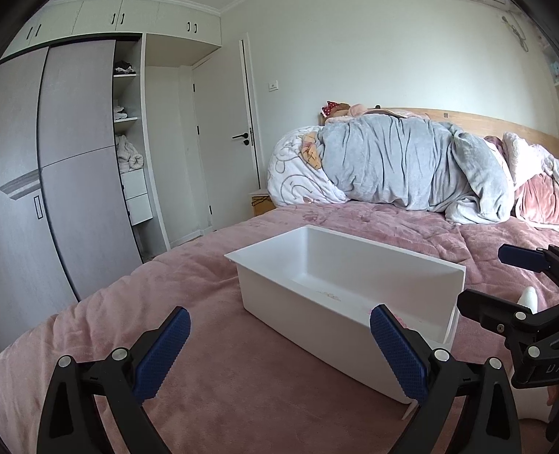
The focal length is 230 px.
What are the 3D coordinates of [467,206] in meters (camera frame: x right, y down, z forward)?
(0.659, -0.089, 0.581)

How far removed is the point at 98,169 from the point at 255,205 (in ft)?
3.85

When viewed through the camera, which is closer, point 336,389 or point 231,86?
point 336,389

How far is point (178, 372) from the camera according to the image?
211 mm

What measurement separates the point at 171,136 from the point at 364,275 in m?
2.42

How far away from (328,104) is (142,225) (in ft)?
5.72

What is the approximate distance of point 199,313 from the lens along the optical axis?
0.32 metres

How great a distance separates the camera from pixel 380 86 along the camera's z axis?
3.877 ft

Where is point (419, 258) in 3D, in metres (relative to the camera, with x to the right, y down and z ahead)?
(0.193, 0.040, 0.265)

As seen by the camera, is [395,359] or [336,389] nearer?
[395,359]

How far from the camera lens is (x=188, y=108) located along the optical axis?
2.16 m

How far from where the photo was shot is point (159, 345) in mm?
73

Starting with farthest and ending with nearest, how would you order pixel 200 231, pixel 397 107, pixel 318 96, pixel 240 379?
pixel 200 231
pixel 318 96
pixel 397 107
pixel 240 379

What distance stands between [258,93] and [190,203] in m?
1.41

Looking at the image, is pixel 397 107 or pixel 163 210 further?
pixel 163 210

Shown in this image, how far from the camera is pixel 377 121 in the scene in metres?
0.85

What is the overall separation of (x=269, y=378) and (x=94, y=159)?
162.0 cm

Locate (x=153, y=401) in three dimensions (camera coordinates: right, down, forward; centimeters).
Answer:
(-14.7, 19.7, 16.8)

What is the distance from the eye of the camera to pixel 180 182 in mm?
2275

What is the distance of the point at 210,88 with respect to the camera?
1.97 metres

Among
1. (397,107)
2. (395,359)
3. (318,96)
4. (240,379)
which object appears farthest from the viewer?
(318,96)

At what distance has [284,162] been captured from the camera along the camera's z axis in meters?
0.95

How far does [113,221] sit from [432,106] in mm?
2228
